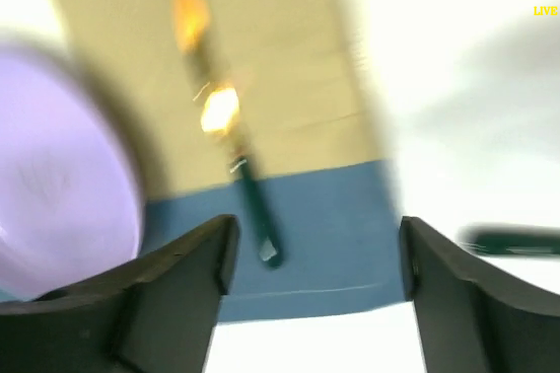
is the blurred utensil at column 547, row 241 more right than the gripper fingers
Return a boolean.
true

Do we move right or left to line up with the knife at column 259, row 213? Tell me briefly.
Confirmed: left.

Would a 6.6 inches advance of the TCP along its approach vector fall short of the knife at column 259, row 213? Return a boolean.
false

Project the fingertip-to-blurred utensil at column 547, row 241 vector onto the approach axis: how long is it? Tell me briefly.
Around 1.5 inches forward.

